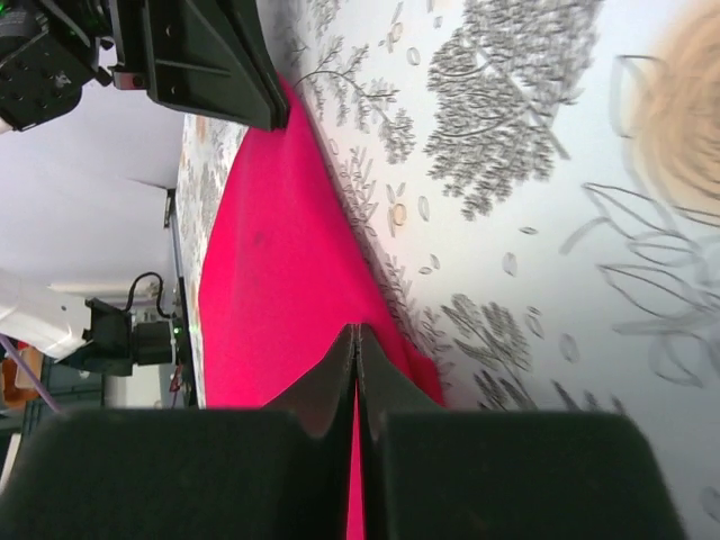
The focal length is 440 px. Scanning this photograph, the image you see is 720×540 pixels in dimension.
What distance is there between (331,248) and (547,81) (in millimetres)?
97

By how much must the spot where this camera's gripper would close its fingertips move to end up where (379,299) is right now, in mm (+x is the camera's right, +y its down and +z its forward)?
(8, -10, 5)

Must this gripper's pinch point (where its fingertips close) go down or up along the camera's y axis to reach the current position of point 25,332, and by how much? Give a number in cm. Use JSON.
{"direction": "down", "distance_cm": 4.6}

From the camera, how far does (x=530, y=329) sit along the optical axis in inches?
4.15

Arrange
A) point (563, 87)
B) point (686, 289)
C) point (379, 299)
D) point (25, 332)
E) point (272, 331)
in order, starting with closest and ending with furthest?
point (686, 289)
point (563, 87)
point (379, 299)
point (272, 331)
point (25, 332)

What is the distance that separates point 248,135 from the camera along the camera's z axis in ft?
0.873

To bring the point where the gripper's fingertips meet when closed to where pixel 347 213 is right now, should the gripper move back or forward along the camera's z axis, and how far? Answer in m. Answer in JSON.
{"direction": "forward", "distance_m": 0.041}

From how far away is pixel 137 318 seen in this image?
2.047 ft

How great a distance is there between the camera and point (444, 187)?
0.133 meters

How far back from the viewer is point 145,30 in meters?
0.236

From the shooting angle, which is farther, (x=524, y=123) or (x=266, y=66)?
(x=266, y=66)

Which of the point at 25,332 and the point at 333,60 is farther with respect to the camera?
the point at 25,332

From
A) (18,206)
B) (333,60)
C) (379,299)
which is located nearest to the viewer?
(379,299)

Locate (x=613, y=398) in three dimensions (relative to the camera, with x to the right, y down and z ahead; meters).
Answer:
(0.051, 0.025, 0.088)

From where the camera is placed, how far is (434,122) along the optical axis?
13.7 centimetres

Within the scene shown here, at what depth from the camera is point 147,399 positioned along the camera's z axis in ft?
7.708

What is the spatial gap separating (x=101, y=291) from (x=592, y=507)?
3.391 ft

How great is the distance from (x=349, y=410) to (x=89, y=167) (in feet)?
2.535

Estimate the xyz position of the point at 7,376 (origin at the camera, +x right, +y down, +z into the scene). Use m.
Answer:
(-1.925, 0.552, 2.381)

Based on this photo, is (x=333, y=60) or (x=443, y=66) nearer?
(x=443, y=66)

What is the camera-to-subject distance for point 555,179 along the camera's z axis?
0.099m

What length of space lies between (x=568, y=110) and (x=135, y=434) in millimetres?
101

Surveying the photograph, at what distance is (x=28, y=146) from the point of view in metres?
0.637

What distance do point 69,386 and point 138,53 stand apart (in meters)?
2.639

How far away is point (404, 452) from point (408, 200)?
124mm

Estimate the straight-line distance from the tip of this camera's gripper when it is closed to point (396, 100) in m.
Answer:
0.082

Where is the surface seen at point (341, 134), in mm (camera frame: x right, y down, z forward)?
(-8, -62, 194)
